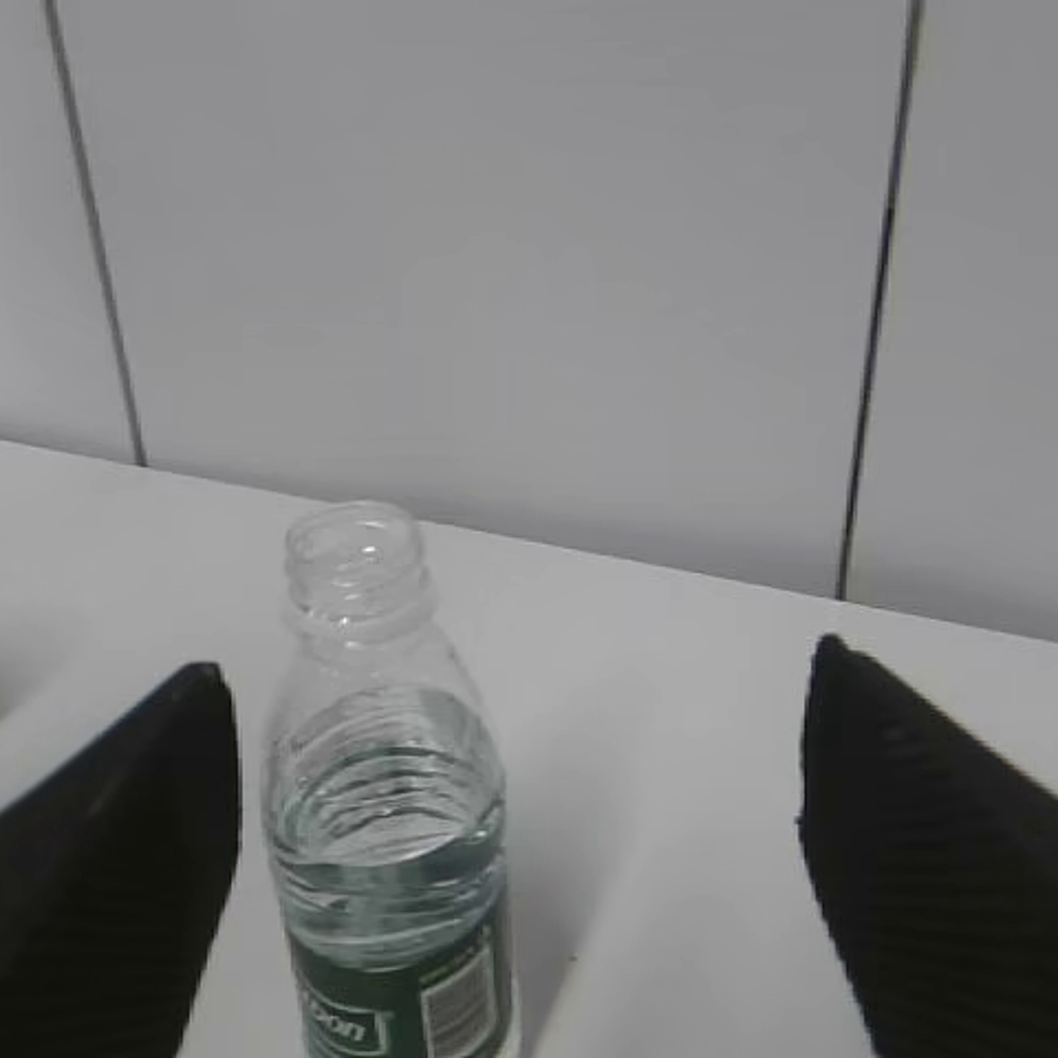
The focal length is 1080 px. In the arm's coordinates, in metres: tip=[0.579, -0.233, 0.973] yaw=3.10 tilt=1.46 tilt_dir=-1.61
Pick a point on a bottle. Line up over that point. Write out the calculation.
Bottle: pixel (389, 816)
Going straight down, the gripper lands: below the image
Gap right in the image ≈ -0.028 m
Gap up in the image ≈ 0.091 m
Image right, in the arm's axes = (cos(yaw), sin(yaw)) = (cos(3.10), sin(3.10)) = (-0.999, 0.042)
Image up, in the arm's axes = (-sin(yaw), cos(yaw)) = (-0.042, -0.999)
Move = gap right × image right + gap up × image up = -0.028 × (-0.999, 0.042) + 0.091 × (-0.042, -0.999) = (0.024, -0.092) m
Goal = tip + move = (0.579, -0.233) + (0.024, -0.092) = (0.603, -0.325) m
Length of the move = √(0.024² + (-0.092)²) = 0.095 m
Lined up already (within 0.02 m)? 0.095 ≥ 0.02, so no
